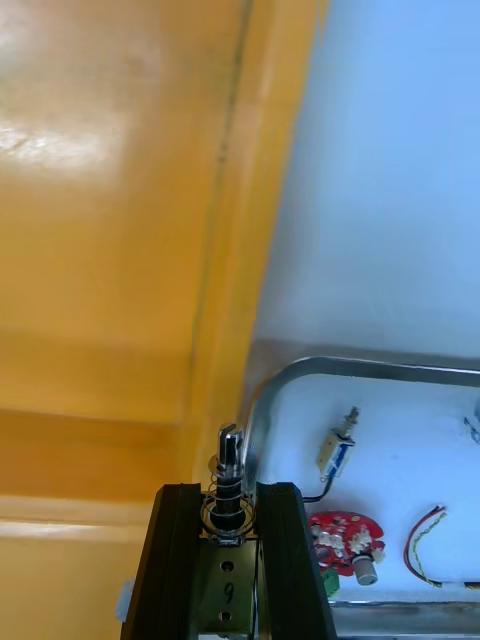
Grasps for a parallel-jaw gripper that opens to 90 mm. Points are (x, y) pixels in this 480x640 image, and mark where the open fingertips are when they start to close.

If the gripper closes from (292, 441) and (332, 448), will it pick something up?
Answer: No

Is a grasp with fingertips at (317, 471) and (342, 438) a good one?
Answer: No

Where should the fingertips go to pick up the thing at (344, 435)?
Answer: [[307, 449], [353, 458]]

